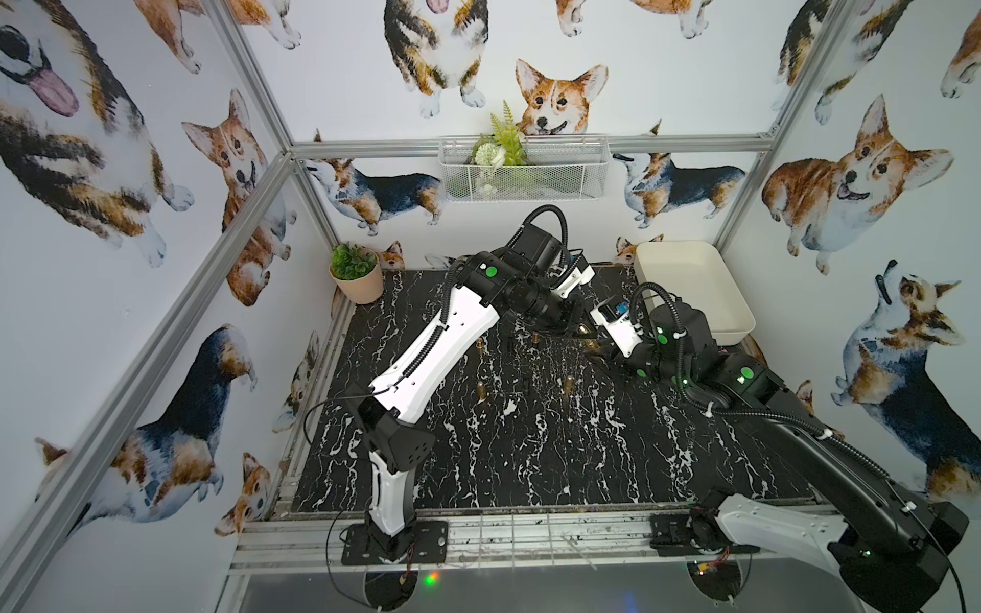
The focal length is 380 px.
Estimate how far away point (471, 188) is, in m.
0.898
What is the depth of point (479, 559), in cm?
73.5
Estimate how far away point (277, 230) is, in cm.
89.7
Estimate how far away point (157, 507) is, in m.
0.583
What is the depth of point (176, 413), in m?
0.604
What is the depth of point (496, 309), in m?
0.507
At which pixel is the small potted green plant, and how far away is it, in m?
(357, 270), 1.052 m
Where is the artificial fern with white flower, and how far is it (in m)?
(503, 146), 0.831 m
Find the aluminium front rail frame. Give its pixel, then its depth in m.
(564, 540), 0.762 m
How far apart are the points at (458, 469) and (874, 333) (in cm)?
87.3
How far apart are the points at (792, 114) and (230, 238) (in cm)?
123.0
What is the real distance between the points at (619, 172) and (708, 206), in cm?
31.8
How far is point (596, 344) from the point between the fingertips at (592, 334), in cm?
1.9
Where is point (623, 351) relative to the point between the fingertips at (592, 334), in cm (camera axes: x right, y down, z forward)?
3.3, 2.0, -7.9
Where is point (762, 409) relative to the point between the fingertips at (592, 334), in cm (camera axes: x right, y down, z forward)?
15.7, 7.0, -22.4
